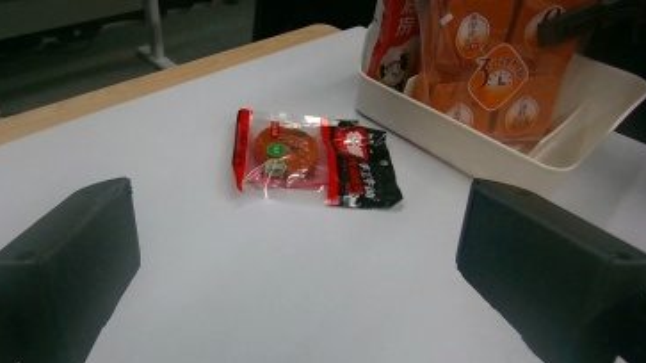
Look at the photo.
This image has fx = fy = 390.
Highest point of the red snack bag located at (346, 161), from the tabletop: 1 inch
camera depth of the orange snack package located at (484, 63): 14 inches
